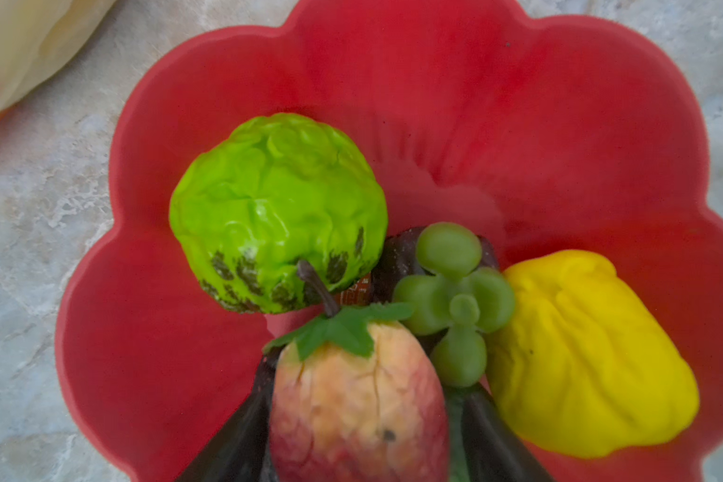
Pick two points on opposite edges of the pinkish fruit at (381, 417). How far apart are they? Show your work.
Physical size ~ 4.5 cm
Endpoints: (270, 417), (446, 417)
Size in pixels = 446 - 270 = 176 px
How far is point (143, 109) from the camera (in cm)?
11.2
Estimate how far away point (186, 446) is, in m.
0.133
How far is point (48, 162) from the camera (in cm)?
16.3
